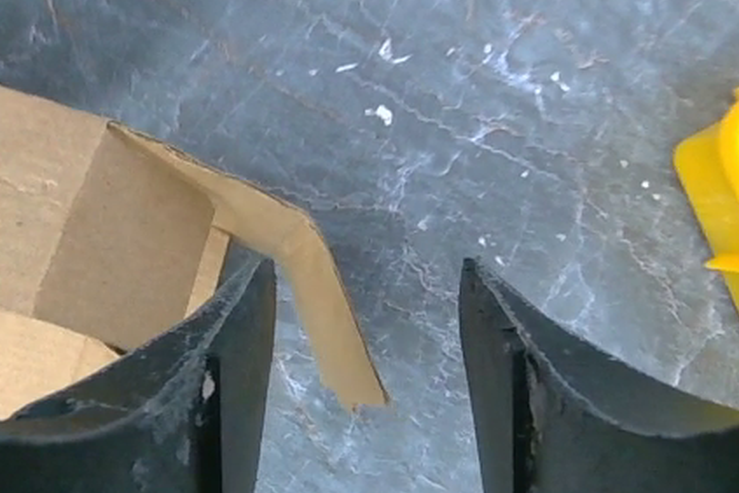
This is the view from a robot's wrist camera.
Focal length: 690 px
Does the plain brown cardboard box at (x=7, y=233) lie to the right of the claw here? -> Nope
moving the gripper 0.02 m forward: do the fingertips end up short of the plain brown cardboard box at (x=7, y=233)? -> Nope
